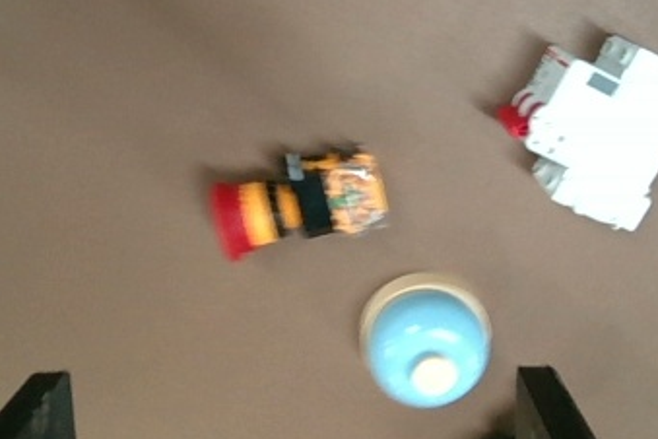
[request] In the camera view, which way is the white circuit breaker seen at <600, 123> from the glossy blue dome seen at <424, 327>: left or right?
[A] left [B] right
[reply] [B]
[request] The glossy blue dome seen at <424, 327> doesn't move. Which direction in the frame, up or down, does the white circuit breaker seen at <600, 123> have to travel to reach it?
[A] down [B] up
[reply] [A]
